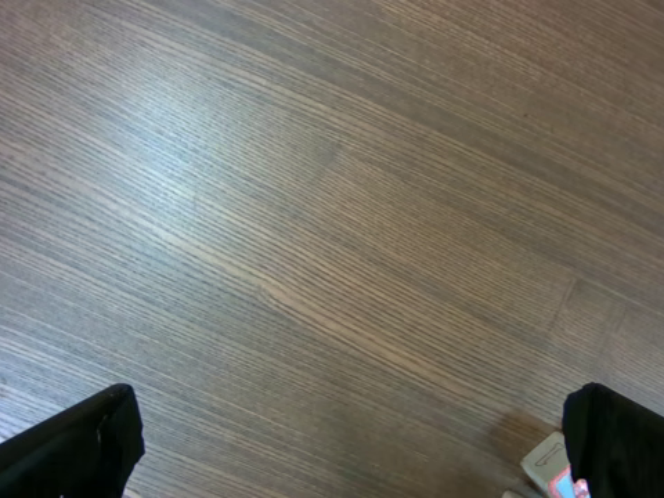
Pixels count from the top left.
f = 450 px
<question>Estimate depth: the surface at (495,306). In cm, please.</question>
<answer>26.0 cm</answer>
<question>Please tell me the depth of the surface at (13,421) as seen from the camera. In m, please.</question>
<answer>0.246 m</answer>
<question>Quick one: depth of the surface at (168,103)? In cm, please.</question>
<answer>26.3 cm</answer>
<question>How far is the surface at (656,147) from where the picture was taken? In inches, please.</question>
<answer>10.7 in</answer>
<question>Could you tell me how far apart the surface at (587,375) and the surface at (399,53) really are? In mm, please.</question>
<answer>226 mm</answer>
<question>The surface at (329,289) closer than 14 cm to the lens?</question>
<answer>no</answer>
